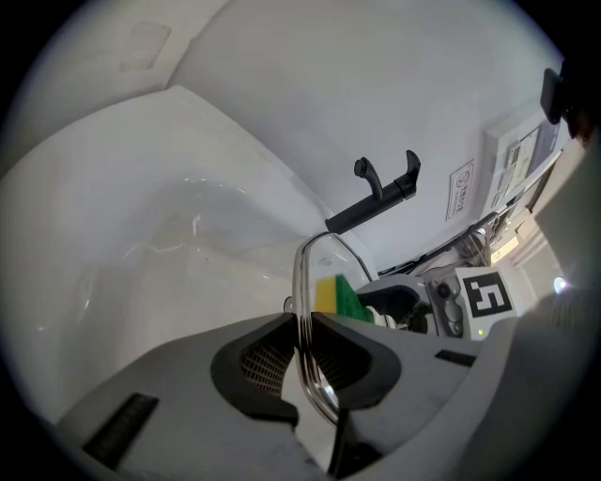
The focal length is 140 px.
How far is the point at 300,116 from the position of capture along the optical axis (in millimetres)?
194

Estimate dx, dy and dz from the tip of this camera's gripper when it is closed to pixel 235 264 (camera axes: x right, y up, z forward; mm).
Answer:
(-111, 18, 98)

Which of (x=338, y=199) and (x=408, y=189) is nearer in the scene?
(x=408, y=189)

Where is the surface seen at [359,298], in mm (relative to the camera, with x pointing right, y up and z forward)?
(78, -76, 175)

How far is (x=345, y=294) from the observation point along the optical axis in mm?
135

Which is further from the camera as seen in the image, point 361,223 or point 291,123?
point 361,223

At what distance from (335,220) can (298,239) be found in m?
0.10

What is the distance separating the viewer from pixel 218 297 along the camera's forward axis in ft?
0.58

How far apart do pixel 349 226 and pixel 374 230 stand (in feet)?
0.71

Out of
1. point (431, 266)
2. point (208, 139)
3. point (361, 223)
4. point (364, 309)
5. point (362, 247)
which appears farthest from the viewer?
point (431, 266)

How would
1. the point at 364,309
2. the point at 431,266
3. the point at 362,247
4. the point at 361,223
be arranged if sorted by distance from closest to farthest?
the point at 364,309 < the point at 361,223 < the point at 362,247 < the point at 431,266

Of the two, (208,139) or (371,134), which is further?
(371,134)

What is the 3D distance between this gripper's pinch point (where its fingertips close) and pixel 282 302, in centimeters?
17.2

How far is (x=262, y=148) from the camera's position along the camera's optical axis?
198 mm

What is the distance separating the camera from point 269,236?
8.44 inches

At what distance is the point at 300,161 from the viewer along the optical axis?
258mm

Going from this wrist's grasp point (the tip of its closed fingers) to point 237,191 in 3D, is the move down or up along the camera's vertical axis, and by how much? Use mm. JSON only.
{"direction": "up", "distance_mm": 110}

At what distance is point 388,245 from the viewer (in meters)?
0.51

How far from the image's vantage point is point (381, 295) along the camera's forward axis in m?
0.17

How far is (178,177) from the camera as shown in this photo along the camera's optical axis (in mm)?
97

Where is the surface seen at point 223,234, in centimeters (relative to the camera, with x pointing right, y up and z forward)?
(-10.8, 1.0, 18.1)

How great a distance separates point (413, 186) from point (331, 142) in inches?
6.74

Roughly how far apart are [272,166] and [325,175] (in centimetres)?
12.7

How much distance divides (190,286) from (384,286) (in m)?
0.26

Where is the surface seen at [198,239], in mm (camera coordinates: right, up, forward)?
(-136, 3, 165)

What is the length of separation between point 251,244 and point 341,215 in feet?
0.59

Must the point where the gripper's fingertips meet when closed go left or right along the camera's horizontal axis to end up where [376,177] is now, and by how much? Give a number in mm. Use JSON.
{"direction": "right", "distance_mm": 111}
